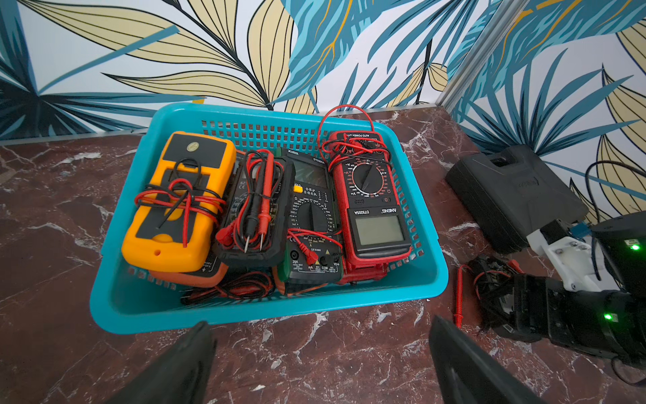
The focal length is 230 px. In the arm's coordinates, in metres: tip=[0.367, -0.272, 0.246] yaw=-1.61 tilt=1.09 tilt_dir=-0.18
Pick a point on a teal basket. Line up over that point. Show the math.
Teal basket: pixel (266, 308)
Going straight down, the gripper lands at: (275, 354)
Gap right in the picture ~ -0.021 m
Gap up in the picture ~ 0.030 m
Picture right, in the arm's axes = (cos(yaw), sin(yaw)) = (cos(-1.61), sin(-1.61)) = (-0.039, -0.999)
Picture up, in the arm's axes = (-sin(yaw), cos(yaw)) = (0.999, -0.039)
Move = gap right * picture right + gap up * picture up = -0.021 * (-0.039, -0.999) + 0.030 * (0.999, -0.039) = (0.031, 0.020) m
Goal = tip + move = (0.367, -0.272) + (0.031, 0.020) = (0.398, -0.252) m
Length of the move = sqrt(0.031**2 + 0.020**2) = 0.037 m
Lined up before moving (within 0.02 m)? 0.037 >= 0.02, so no
